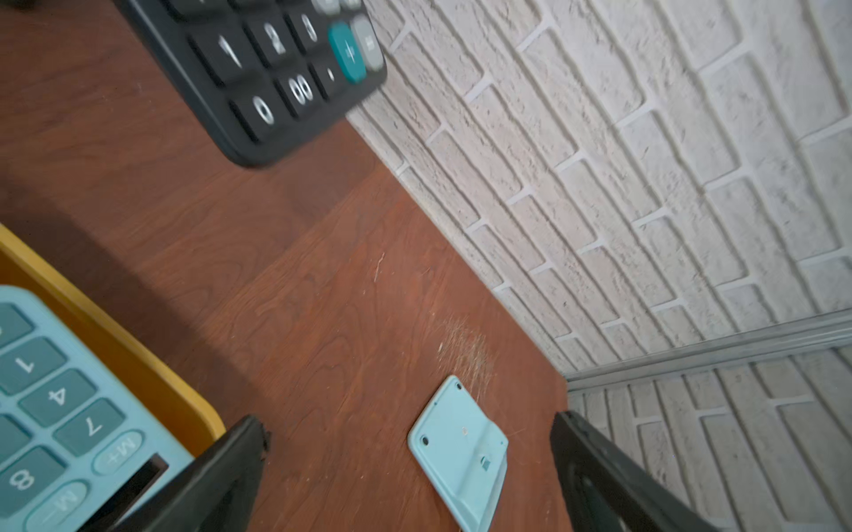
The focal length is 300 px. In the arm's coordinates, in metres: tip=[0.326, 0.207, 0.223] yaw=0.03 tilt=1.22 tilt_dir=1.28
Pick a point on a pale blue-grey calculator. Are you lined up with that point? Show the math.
Pale blue-grey calculator: pixel (90, 455)
Going straight down, the gripper lands at: (227, 467)
Offset right in the picture: about -0.078 m
Offset up in the picture: about -0.004 m
Picture right, in the arm's axes = (cos(yaw), sin(yaw)) = (cos(0.03), sin(0.03)) = (1.000, 0.030)
Picture up, in the arm's axes = (-sin(yaw), cos(yaw)) = (-0.030, 1.000)
Move = offset right * picture right + offset up * picture up = -0.078 * (1.000, 0.030) + (-0.004) * (-0.030, 1.000) = (-0.078, -0.006) m
Goal = tip + move = (0.326, 0.207) + (-0.078, -0.006) = (0.248, 0.201) m
Distance to move = sqrt((-0.078)^2 + (-0.006)^2) = 0.078 m
Lined up (within 0.02 m)? 0.078 >= 0.02, so no
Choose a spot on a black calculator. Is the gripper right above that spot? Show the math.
Black calculator: pixel (270, 67)
Going straight down, the gripper lands at: (227, 467)
Offset right in the picture: about -0.080 m (as if seen from straight overhead; perspective puts the point's pixel right of the landing spot)
Offset up in the picture: about 0.132 m
Picture right, in the arm's axes = (cos(yaw), sin(yaw)) = (cos(0.03), sin(0.03)) = (1.000, 0.030)
Picture up, in the arm's axes = (-sin(yaw), cos(yaw)) = (-0.030, 1.000)
Move = offset right * picture right + offset up * picture up = -0.080 * (1.000, 0.030) + 0.132 * (-0.030, 1.000) = (-0.084, 0.130) m
Goal = tip + move = (0.326, 0.207) + (-0.084, 0.130) = (0.242, 0.337) m
Distance to move = sqrt((-0.084)^2 + 0.130^2) = 0.155 m
Lined up (within 0.02 m)? 0.155 >= 0.02, so no
